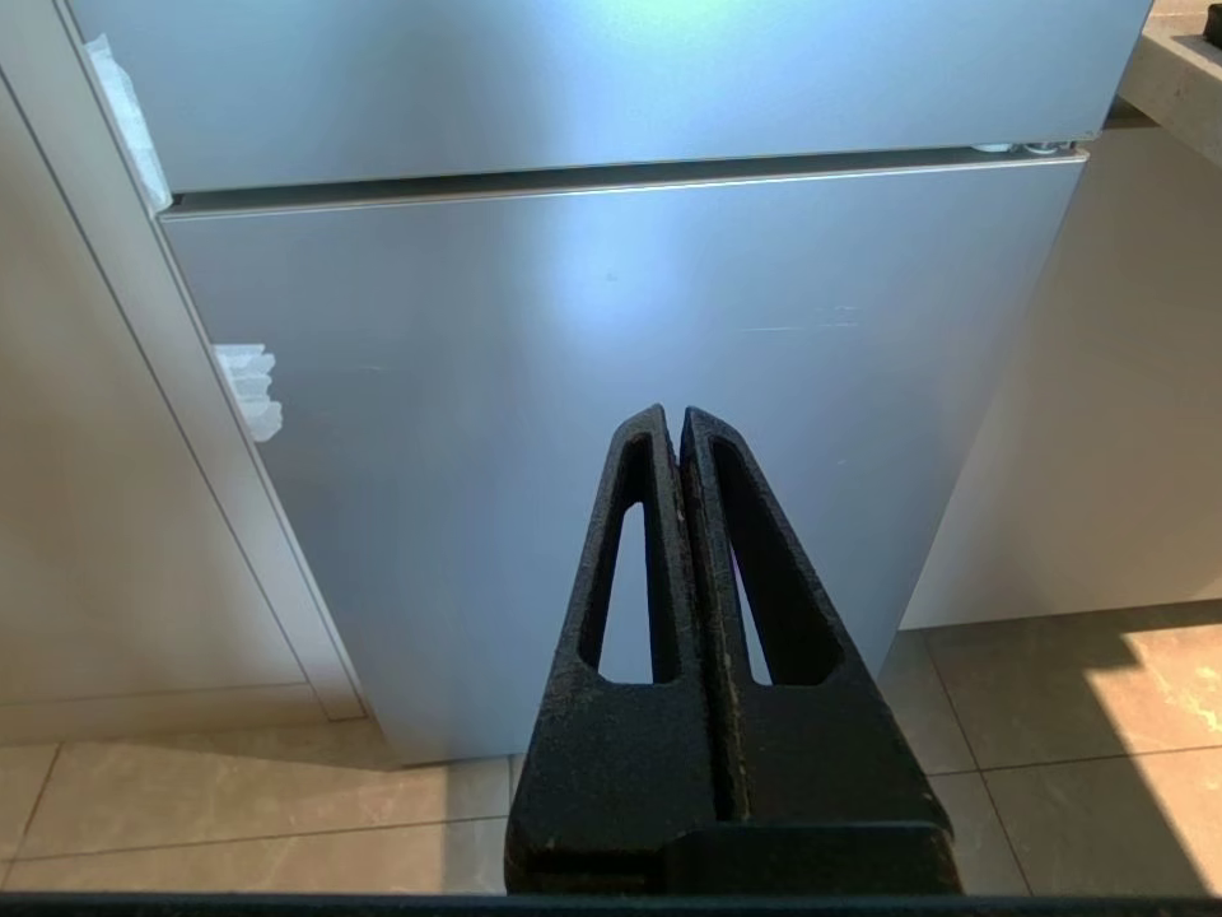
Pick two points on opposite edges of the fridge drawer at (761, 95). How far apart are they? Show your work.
Actual size ≈ 59.2 cm
Opposite edges: (138, 95), (1111, 95)
Size in pixels = 1111 - 138 = 973 px
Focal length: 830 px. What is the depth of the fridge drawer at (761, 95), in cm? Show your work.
Distance from the camera = focal length × actual size / size in pixels = 830 × 59.2 / 973 = 50.5 cm
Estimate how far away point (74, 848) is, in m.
1.037
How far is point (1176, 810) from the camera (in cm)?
102.0
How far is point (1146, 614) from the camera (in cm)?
121.3
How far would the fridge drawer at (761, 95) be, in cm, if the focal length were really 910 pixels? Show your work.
Distance from the camera = focal length × actual size / size in pixels = 910 × 59.2 / 973 = 55.4 cm
